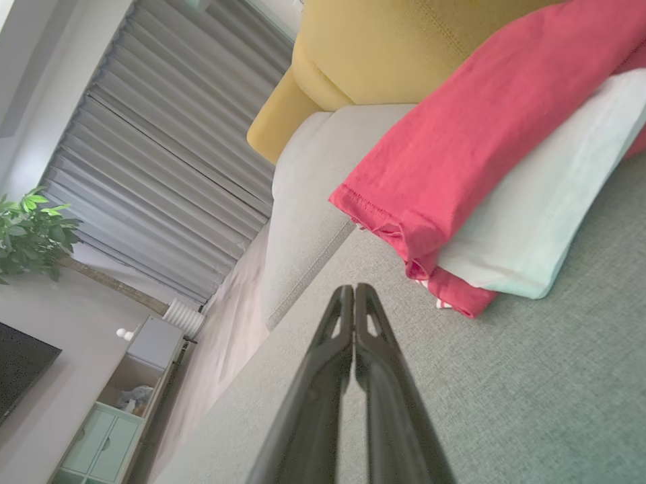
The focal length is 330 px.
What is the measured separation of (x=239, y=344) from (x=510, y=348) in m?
1.971

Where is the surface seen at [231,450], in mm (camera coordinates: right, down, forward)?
(-94, 212, 327)

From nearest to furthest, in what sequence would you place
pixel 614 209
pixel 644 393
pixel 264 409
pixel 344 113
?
pixel 644 393 → pixel 614 209 → pixel 264 409 → pixel 344 113

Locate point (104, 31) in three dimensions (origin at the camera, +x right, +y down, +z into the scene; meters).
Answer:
(-1.919, -1.851, 3.134)

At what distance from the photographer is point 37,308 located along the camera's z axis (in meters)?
2.783

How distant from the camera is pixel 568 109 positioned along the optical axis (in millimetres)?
159

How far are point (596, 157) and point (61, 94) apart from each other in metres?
4.229

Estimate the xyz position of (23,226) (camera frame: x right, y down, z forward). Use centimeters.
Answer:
(-239.7, -11.9, 279.4)

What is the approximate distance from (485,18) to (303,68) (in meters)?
1.410

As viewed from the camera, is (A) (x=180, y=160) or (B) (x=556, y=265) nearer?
(B) (x=556, y=265)

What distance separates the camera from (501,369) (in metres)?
0.149

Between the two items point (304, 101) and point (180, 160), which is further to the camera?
point (180, 160)

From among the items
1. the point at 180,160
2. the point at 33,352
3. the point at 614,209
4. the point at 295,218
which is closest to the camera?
the point at 614,209

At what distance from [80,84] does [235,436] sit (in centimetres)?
396.5

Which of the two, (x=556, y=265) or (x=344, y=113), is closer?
(x=556, y=265)

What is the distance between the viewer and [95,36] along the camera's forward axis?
3143 millimetres

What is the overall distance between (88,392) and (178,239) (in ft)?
5.851

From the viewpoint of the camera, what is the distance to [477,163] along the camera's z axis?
170mm

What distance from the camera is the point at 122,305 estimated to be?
336.5cm

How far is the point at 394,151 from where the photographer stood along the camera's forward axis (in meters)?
0.233

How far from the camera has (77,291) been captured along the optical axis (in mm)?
3178

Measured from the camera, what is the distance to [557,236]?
15.1 centimetres

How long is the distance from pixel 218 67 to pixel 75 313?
2578mm
